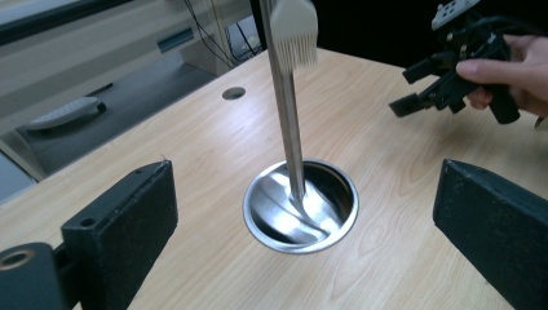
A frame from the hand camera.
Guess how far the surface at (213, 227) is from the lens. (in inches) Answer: ~13.9 inches
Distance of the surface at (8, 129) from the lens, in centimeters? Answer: ~115.2 centimeters
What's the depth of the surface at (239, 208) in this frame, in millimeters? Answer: ~370 millimeters
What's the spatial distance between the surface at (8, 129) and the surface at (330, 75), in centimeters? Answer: ~134.4 centimeters
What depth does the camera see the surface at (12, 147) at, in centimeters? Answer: ~118.3 centimeters
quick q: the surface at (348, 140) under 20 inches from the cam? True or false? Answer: true
